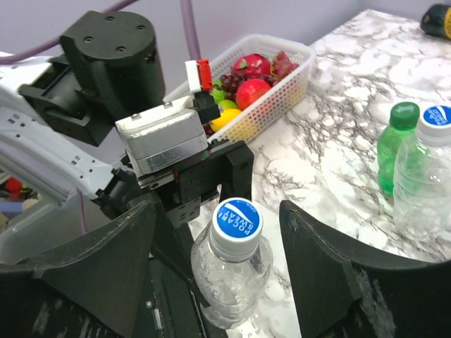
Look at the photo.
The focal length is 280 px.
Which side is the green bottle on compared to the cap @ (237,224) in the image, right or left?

right

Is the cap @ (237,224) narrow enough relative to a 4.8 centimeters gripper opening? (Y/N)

Y

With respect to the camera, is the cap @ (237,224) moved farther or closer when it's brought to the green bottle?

farther

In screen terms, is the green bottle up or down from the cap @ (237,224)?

up

